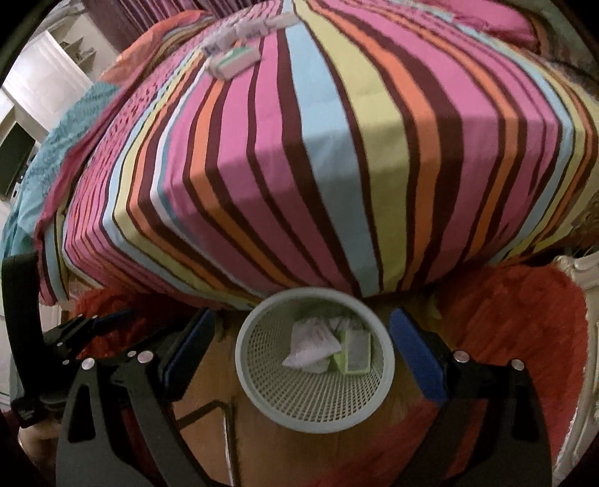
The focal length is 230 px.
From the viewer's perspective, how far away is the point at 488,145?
0.12 metres

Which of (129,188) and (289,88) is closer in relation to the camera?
(289,88)

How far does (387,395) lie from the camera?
44.3 cm

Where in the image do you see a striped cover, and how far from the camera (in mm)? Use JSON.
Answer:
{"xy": [318, 149], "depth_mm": 145}

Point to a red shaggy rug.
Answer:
(516,322)

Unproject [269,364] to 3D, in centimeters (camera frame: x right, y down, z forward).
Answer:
(-6.7, 23.2, 40.3)

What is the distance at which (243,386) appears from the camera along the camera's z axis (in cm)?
32.7

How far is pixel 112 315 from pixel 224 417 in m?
0.57

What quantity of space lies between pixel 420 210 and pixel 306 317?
373 millimetres

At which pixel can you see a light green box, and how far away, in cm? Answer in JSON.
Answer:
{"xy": [355, 351], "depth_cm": 37.8}

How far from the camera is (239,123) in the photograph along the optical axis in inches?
6.41

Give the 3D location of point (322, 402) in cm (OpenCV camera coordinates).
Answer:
(3.5, 29.4, 35.6)

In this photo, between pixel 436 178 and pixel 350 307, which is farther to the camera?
pixel 350 307

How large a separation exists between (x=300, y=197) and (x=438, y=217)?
13.0 cm

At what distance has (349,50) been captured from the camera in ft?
0.53

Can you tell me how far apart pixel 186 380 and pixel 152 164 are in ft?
0.71

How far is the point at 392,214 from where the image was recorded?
0.19 meters

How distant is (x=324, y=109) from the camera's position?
144 millimetres

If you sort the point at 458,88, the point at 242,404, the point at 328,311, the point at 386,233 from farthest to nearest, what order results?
1. the point at 242,404
2. the point at 328,311
3. the point at 386,233
4. the point at 458,88

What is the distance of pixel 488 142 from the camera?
11.8 cm

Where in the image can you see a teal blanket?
(49, 157)
